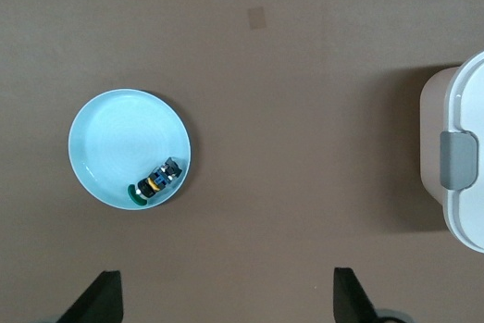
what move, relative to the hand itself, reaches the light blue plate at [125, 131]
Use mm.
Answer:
left: 185 mm, up: 41 mm, forward: 387 mm
